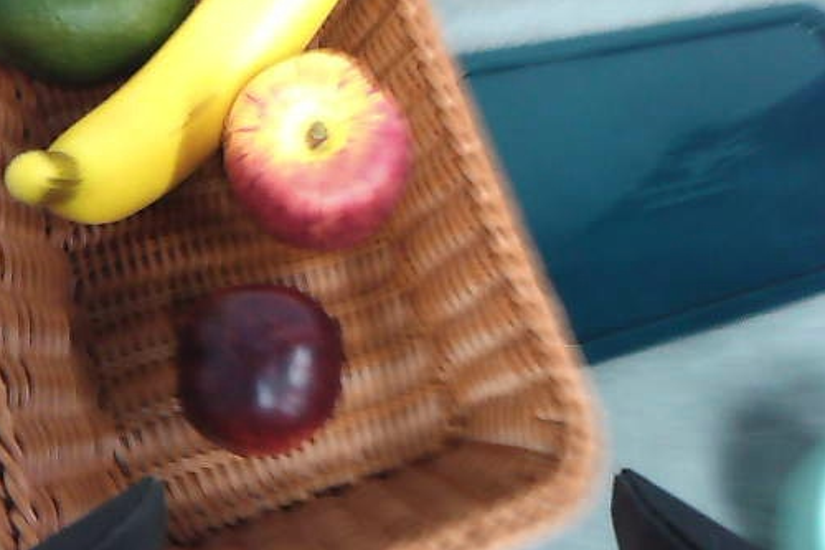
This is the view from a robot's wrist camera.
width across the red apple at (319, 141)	7 centimeters
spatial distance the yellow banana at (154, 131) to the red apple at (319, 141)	6 centimeters
